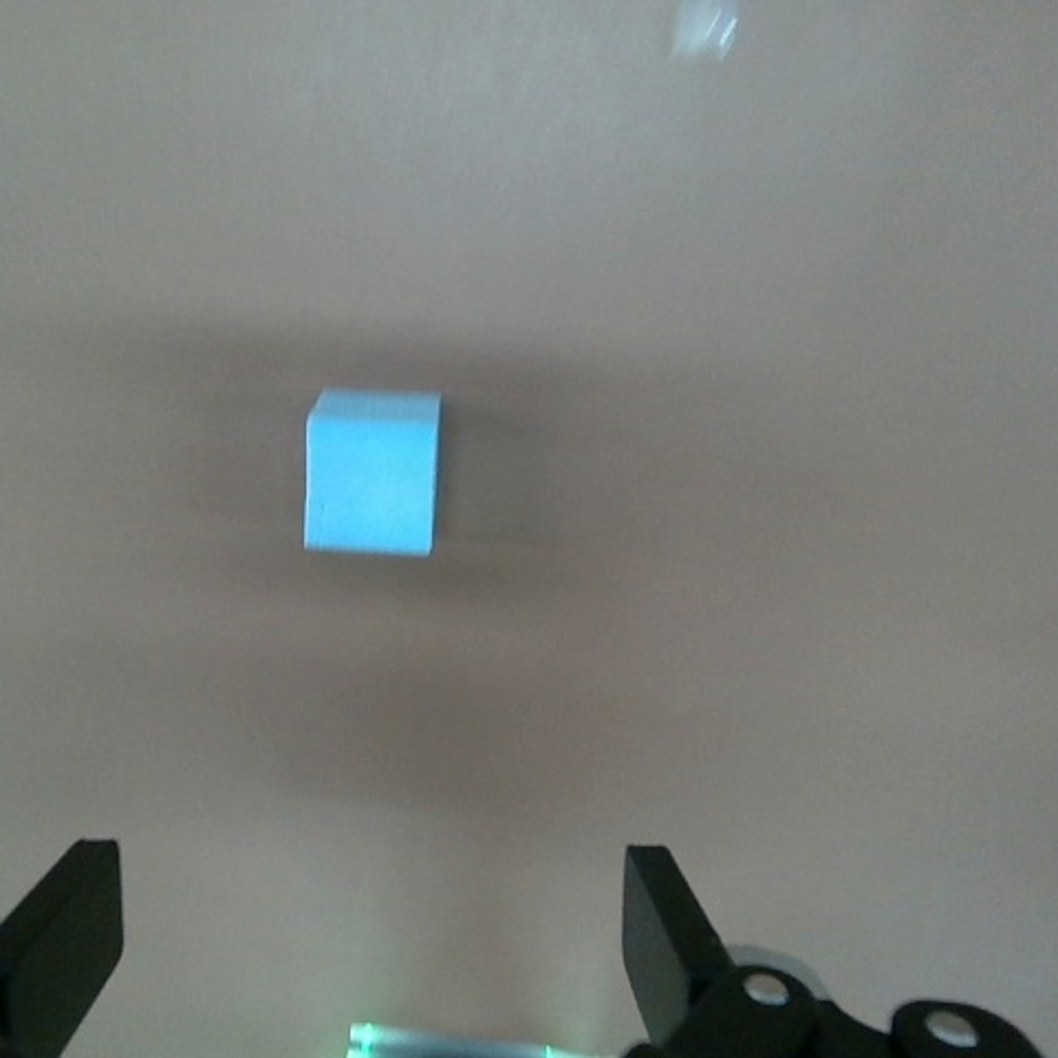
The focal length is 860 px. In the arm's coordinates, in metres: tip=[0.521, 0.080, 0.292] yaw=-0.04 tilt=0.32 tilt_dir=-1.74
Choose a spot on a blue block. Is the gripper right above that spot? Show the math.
Blue block: pixel (371, 441)
Going straight down, the gripper lands at: (427, 471)
Gap right in the image ≈ -0.025 m
Gap up in the image ≈ 0.014 m
Image right, in the arm's axes = (cos(yaw), sin(yaw)) = (cos(-0.04), sin(-0.04)) = (0.999, -0.040)
Image up, in the arm's axes = (-sin(yaw), cos(yaw)) = (0.040, 0.999)
Move = gap right × image right + gap up × image up = -0.025 × (0.999, -0.040) + 0.014 × (0.040, 0.999) = (-0.024, 0.015) m
Goal = tip + move = (0.521, 0.080) + (-0.024, 0.015) = (0.497, 0.095) m
Length of the move = √((-0.024)² + 0.015²) = 0.028 m
Lined up (within 0.02 m)? 0.028 ≥ 0.02, so no
